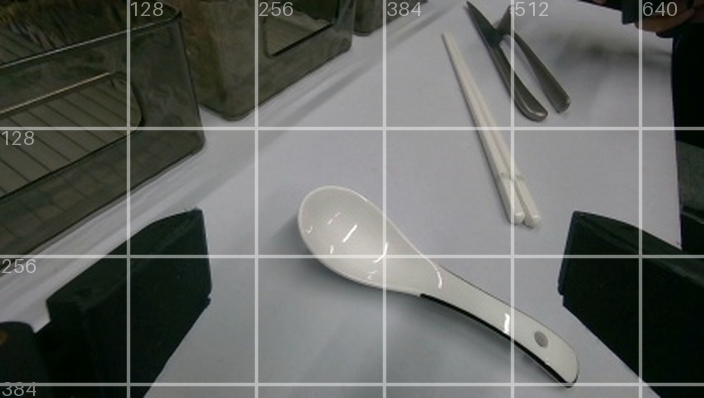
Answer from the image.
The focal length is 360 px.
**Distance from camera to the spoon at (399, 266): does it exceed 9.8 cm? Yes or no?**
yes

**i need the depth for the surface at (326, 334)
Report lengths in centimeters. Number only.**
14.8

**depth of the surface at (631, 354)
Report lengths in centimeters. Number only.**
6.9

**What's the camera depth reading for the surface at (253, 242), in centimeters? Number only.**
17.6

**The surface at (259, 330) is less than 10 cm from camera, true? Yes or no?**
no

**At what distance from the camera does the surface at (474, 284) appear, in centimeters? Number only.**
16.1

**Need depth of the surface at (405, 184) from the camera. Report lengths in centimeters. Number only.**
21.1

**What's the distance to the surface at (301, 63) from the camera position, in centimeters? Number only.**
26.8

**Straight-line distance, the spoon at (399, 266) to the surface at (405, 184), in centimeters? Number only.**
5.8

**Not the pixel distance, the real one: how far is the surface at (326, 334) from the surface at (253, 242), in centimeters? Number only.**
5.8

